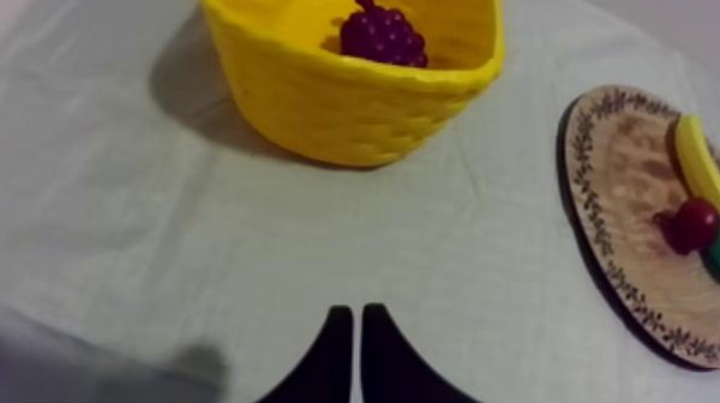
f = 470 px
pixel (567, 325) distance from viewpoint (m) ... 0.294
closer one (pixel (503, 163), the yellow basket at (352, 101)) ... yellow basket at (352, 101)
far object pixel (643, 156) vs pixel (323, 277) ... pixel (643, 156)
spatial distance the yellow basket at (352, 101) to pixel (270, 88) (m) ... 0.051
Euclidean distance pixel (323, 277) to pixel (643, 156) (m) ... 0.333
